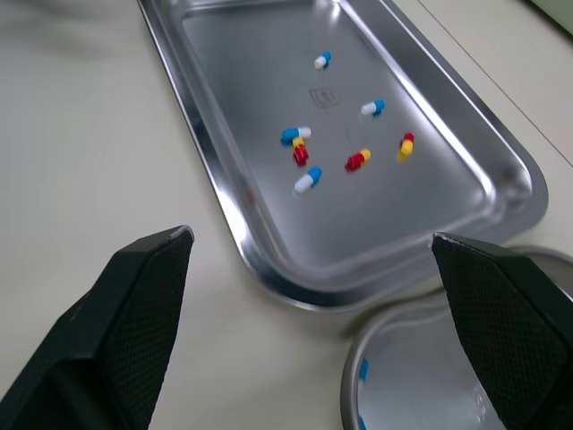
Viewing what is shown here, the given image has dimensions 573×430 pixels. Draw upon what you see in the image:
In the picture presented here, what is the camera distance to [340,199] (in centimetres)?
22.9

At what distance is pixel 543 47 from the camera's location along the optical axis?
36.2 centimetres

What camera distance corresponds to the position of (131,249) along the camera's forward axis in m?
0.077

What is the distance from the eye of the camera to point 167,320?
81mm

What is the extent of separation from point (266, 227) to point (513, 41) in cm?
34.8

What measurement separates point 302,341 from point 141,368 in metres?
0.121

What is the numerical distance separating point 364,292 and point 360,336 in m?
0.022

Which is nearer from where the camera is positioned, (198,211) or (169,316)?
(169,316)

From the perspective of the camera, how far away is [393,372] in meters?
0.175

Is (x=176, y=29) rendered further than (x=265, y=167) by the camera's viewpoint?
Yes

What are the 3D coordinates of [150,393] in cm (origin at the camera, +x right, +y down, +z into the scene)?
(-2.8, 3.6, 7.1)

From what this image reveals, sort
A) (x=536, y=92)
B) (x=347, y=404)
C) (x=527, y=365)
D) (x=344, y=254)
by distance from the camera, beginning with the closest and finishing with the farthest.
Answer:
(x=527, y=365) → (x=347, y=404) → (x=344, y=254) → (x=536, y=92)

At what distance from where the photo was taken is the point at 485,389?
7.7 cm

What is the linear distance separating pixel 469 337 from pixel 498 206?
191 millimetres

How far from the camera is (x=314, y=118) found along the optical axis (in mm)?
260

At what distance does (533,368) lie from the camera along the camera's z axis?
2.45 inches

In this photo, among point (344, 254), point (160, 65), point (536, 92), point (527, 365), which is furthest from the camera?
point (536, 92)

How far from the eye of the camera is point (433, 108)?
11.15 inches

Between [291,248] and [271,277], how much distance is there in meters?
0.036

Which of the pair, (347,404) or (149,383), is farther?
(347,404)

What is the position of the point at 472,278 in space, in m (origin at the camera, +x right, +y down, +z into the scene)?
(0.044, 0.015, 0.082)

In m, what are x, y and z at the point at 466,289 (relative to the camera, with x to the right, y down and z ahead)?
(0.044, 0.018, 0.085)

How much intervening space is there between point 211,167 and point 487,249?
0.153 meters
